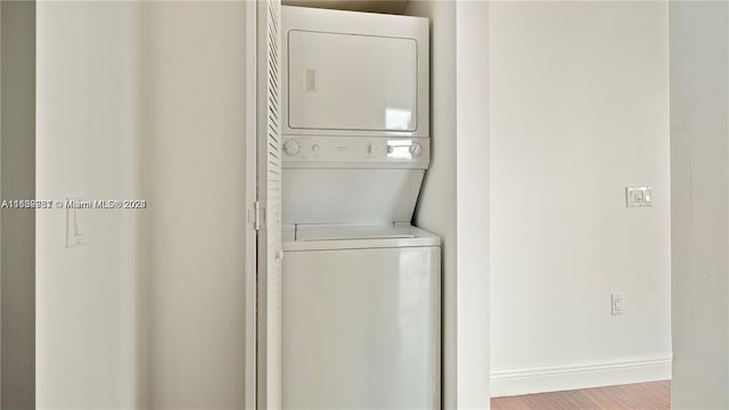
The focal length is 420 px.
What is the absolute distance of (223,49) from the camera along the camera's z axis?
1.47 metres

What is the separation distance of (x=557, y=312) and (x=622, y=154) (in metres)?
1.00

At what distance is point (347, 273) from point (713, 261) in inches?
55.8

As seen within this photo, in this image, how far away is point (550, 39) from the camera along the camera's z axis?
2.35 metres

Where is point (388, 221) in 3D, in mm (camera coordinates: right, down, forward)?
(131, 88, 2240)

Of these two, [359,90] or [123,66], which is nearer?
[123,66]

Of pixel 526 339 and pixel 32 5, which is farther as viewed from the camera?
pixel 526 339

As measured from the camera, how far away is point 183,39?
4.71ft

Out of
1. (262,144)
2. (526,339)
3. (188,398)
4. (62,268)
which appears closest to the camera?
(62,268)

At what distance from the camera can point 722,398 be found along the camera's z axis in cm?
42

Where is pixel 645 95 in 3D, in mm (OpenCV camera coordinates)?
(1658, -649, 2479)

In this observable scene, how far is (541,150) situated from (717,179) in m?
2.06

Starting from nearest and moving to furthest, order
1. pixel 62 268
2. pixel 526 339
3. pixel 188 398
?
pixel 62 268, pixel 188 398, pixel 526 339

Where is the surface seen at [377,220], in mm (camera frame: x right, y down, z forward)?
(69, 81, 2221)

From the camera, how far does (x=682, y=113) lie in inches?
18.3

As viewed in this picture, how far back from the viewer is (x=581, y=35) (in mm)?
2391

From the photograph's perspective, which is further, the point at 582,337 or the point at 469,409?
the point at 582,337

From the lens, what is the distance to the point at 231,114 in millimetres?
1481

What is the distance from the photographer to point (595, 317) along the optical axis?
2453mm

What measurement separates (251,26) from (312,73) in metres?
0.85

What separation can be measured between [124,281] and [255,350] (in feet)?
1.50

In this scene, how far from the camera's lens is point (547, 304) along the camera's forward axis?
239 cm

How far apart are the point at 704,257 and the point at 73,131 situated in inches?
42.3
